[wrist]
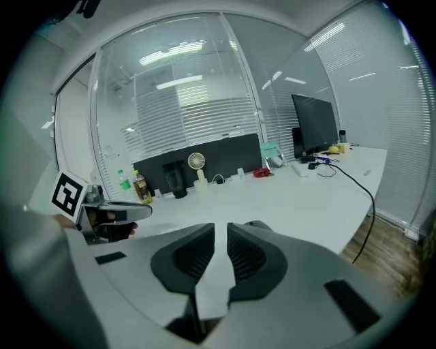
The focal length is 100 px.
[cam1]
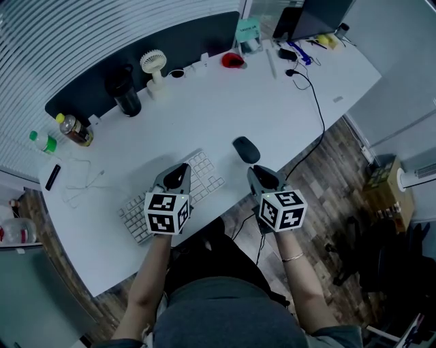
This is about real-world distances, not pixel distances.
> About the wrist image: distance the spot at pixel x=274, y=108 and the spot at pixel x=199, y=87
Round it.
0.55 meters
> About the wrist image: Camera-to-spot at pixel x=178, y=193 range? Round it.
0.52 meters
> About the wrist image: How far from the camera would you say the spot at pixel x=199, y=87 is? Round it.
0.56 meters
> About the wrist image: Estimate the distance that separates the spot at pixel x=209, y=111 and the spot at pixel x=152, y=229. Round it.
0.69 meters
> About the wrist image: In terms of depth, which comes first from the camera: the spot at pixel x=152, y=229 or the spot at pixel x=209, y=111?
the spot at pixel x=152, y=229
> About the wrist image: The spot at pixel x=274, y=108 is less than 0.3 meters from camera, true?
no
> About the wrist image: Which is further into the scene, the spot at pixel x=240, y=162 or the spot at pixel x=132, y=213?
the spot at pixel x=240, y=162
